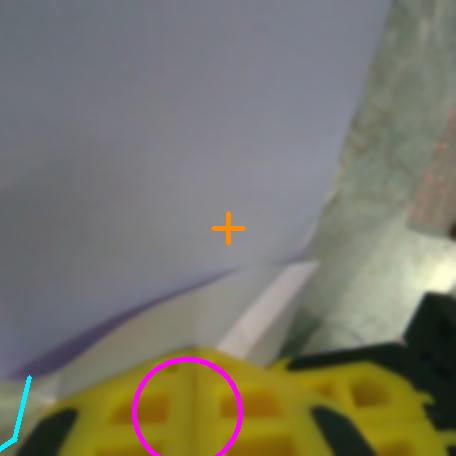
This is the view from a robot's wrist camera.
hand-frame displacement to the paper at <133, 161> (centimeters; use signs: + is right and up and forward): -1, 6, -1
